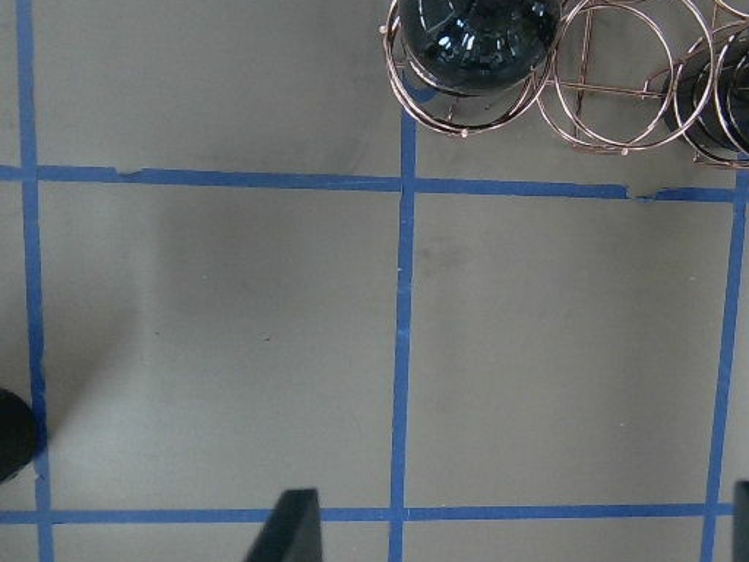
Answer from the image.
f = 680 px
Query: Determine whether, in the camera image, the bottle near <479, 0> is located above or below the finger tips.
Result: above
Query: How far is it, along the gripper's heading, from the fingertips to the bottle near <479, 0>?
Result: 11.0cm
